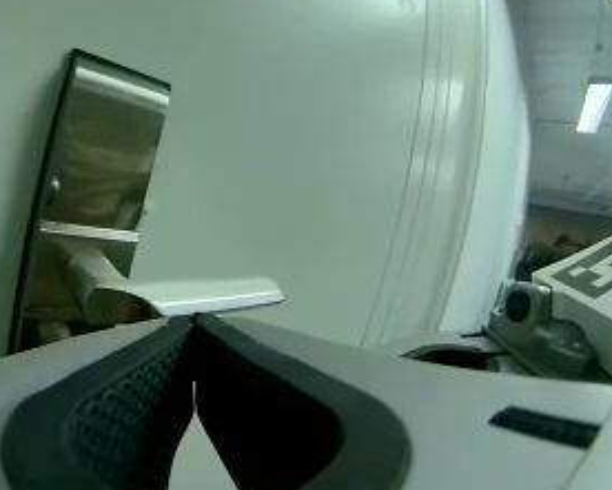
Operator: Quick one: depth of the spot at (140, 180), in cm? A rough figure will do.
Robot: 19 centimetres, roughly.
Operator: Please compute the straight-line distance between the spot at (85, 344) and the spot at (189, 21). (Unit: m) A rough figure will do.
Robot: Just about 0.21 metres.
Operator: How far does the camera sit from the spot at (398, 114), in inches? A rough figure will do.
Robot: It's about 19 inches away.
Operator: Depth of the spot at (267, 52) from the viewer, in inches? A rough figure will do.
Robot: It's roughly 10 inches from the lens.
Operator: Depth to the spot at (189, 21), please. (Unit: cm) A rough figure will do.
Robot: It's roughly 19 centimetres from the lens.
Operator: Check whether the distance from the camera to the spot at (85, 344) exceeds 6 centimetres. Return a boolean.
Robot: True
